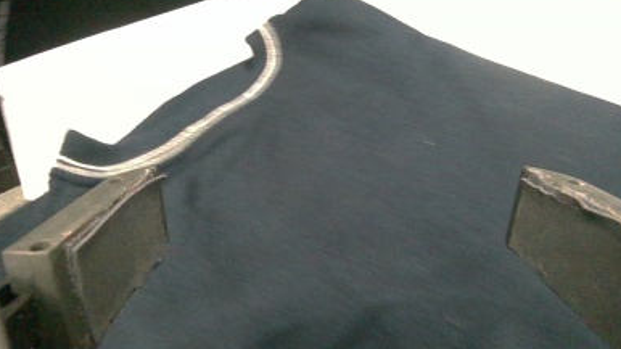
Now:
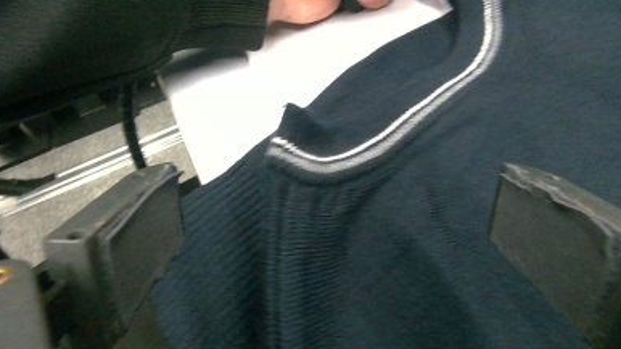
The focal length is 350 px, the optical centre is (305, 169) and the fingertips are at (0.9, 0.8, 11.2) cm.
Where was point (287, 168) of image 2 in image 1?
[64, 175]
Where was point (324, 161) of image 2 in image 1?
[105, 169]
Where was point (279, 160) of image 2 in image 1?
[59, 170]
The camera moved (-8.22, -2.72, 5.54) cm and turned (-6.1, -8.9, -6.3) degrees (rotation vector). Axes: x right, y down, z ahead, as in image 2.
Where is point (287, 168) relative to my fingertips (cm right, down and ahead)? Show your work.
In image 1: (64, 175)
Lens distortion: small
Corrected for the turn = (64, 175) rotated by (6.1, 8.9, 6.3) degrees = (138, 117)
Disparity in x = 138 − 287 = -149 px
Pixels from centre = 138 − 305 = -167 px
Depth = (focal length × move right − pixels from centre × move ahead) / disparity = (350 × (-8.22) − (-167) × 5.54) / (-149) = (-2877 − (-925.18)) / (-149) = -1951.82 / (-149) = 13.1 cm
Right of the camera = (x − centre x) × depth / focal length = (287 − 305) × 13.1 / 350 = -0.7 cm
Down from the camera = (y − centre y) × depth / focal length = (168 − 169) × 13.1 / 350 = 0.0 cm
Offset = (right, down, depth) − fingertips = (-0.7, 0.0, 13.1) − (0.9, 0.8, 11.2) = (-1.6, -0.8, 1.9) cm
Between the fingers? no
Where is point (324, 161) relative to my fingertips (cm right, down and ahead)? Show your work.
In image 1: (105, 169)
Lens distortion: small
Corrected for the turn = (105, 169) rotated by (6.1, 8.9, 6.3) degrees = (173, 115)
Disparity in x = 173 − 324 = -151 px
Pixels from centre = 173 − 305 = -132 px
Depth = (focal length × move right − pixels from centre × move ahead) / disparity = (350 × (-8.22) − (-132) × 5.54) / (-151) = (-2877 − (-731.28)) / (-151) = -2145.72 / (-151) = 14.2 cm
Right of the camera = (x − centre x) × depth / focal length = (324 − 305) × 14.2 / 350 = 0.8 cm
Down from the camera = (y − centre y) × depth / focal length = (161 − 169) × 14.2 / 350 = -0.3 cm
Offset = (right, down, depth) − fingertips = (0.8, -0.3, 14.2) − (0.9, 0.8, 11.2) = (-0.1, -1.1, 3.0) cm
Between the fingers? no
